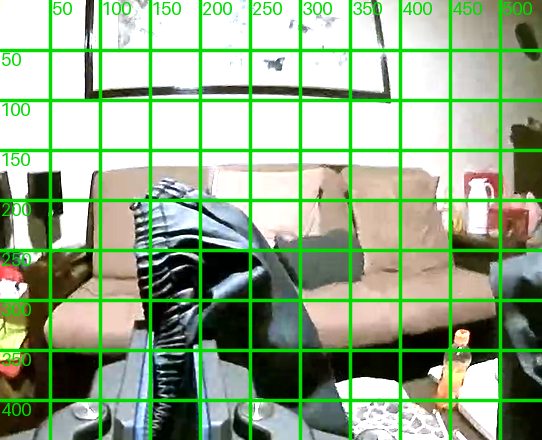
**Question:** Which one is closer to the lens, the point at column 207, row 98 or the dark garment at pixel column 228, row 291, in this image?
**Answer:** the dark garment at pixel column 228, row 291

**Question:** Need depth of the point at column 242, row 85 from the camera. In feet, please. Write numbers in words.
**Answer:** six feet

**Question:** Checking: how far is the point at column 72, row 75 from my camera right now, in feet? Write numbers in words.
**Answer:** six feet

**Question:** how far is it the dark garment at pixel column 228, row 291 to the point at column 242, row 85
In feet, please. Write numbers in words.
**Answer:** seven feet

